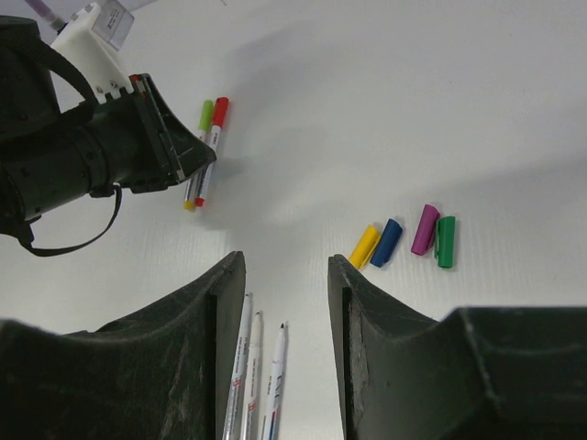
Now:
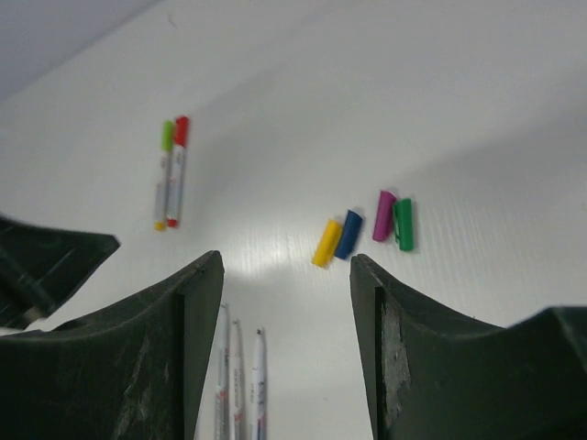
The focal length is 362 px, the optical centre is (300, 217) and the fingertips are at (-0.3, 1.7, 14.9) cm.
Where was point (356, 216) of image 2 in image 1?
[397, 225]
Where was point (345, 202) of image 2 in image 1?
[385, 210]
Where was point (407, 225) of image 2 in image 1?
[449, 243]
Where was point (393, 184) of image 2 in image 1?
[437, 199]
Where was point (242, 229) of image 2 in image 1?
[277, 223]
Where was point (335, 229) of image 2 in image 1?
[373, 236]
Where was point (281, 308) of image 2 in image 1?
[307, 306]
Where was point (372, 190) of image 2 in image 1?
[414, 201]
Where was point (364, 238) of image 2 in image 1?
[402, 249]
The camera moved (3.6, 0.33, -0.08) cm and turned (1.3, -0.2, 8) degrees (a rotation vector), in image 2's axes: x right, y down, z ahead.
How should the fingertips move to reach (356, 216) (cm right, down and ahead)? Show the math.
Match in image 1: (397, 225)
Lens distortion: small
Without the rotation = (397, 225) rotated by (-1.3, 0.2, -8) degrees = (399, 220)
Shift in x = 399 − 356 = 43 px
Pixels from centre = 399 − 300 = 99 px
Depth = (focal length × move right − pixels from centre × move ahead) / shift = (362 × 3.6 − 99 × (-0.08)) / 43 = (1303.2 − (-7.92)) / 43 = 1311.12 / 43 = 30.5 cm
Right of the camera = (x − centre x) × depth / focal length = (356 − 300) × 30.5 / 362 = 4.7 cm
Down from the camera = (y − centre y) × depth / focal length = (216 − 217) × 30.5 / 362 = -0.1 cm
From the fingertips = (right, down, depth) − fingertips = (4.7, -0.1, 30.5) − (-0.3, 1.7, 14.9) = (5.0, -1.8, 15.6) cm
Between the fingers? no
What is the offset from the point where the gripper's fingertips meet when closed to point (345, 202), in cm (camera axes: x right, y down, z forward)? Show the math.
Match in image 1: (385, 210)
Lens distortion: small
Without the rotation = (385, 210) rotated by (-1.3, 0.2, -8) degrees = (385, 206)
Shift in x = 385 − 345 = 40 px
Pixels from centre = 385 − 300 = 85 px
Depth = (focal length × move right − pixels from centre × move ahead) / shift = (362 × 3.6 − 85 × (-0.08)) / 40 = (1303.2 − (-6.8)) / 40 = 1310 / 40 = 32.8 cm
Right of the camera = (x − centre x) × depth / focal length = (345 − 300) × 32.8 / 362 = 4.1 cm
Down from the camera = (y − centre y) × depth / focal length = (202 − 217) × 32.8 / 362 = -1.4 cm
From the fingertips = (right, down, depth) − fingertips = (4.1, -1.4, 32.8) − (-0.3, 1.7, 14.9) = (4.4, -3.1, 17.9) cm
Between the fingers? no
